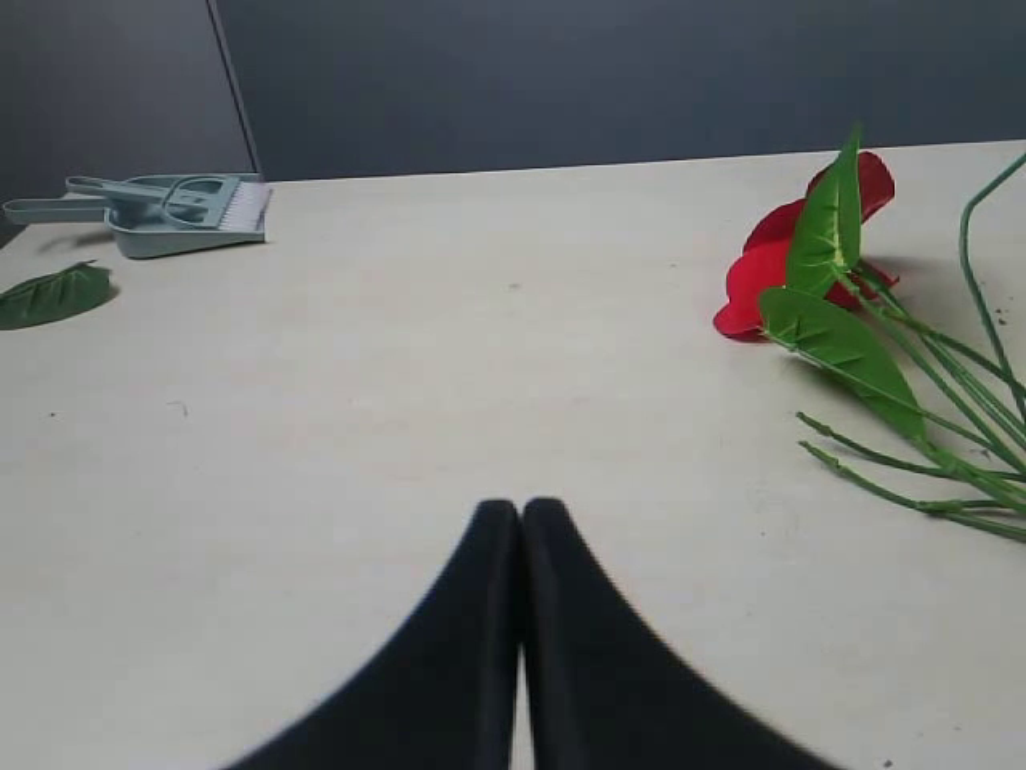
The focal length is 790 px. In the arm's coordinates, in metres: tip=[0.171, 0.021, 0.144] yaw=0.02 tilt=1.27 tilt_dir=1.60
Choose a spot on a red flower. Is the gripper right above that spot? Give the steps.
Red flower: at (767, 279)
Where the gripper would land: below the image
Offset right in the image ≈ 0.133 m
Offset up in the image ≈ 0.290 m
Image right, in the arm's axes = (cos(yaw), sin(yaw)) = (cos(0.02), sin(0.02)) = (1.000, 0.020)
Image up, in the arm's axes = (-sin(yaw), cos(yaw)) = (-0.020, 1.000)
Move = offset right × image right + offset up × image up = 0.133 × (1.000, 0.020) + 0.290 × (-0.020, 1.000) = (0.127, 0.293) m
New position = tip + move = (0.171, 0.021) + (0.127, 0.293) = (0.298, 0.314) m
Distance to move = √(0.127² + 0.293²) = 0.319 m
Lined up (within 0.02 m)? 0.319 ≥ 0.02, so no
